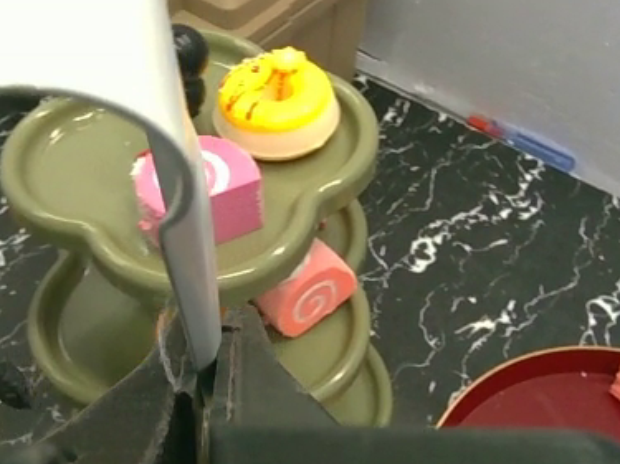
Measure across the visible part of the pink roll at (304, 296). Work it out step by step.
Actual span ≈ 5.7 cm
Opposite edges: (274, 326), (341, 260)
Span in the image = √((341 − 274)² + (326 − 260)²) = 94 px
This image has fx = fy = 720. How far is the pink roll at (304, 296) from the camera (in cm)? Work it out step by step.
Distance = focal length × actual span / span in the image = 720 × 5.7 / 94 = 43.7 cm
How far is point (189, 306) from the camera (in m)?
0.106
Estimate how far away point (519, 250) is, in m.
0.658
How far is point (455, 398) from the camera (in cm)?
54.1
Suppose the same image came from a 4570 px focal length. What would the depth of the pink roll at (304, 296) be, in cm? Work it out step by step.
Distance = focal length × actual span / span in the image = 4570 × 5.7 / 94 = 277.1 cm
